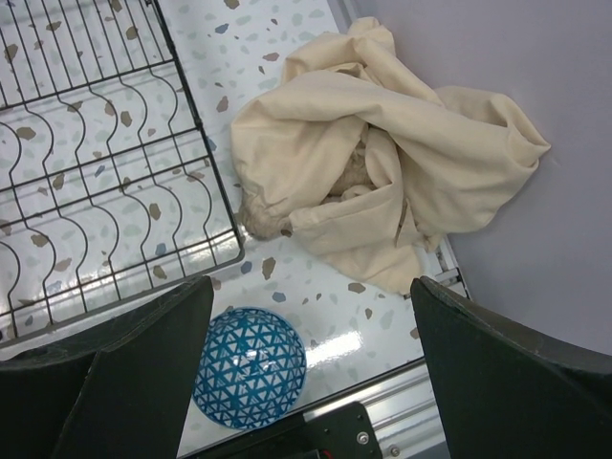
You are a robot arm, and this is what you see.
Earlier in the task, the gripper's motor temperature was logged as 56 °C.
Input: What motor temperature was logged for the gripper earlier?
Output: 56 °C
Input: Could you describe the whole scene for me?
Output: A crumpled beige cloth lies on a pale, speckled surface, with a dark wire rack to the left and a plain grey surface on the right. A round blue-and-white patterned object sits near the bottom, and two dark gripper fingers reach in from the lower edge.
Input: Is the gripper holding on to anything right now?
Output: No, its jaws are open and nothing is held between them.
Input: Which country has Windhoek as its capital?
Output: Namibia
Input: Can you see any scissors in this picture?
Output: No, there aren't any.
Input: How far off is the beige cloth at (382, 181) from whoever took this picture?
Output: 36.3 cm
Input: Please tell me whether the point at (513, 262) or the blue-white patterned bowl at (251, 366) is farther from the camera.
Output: the point at (513, 262)
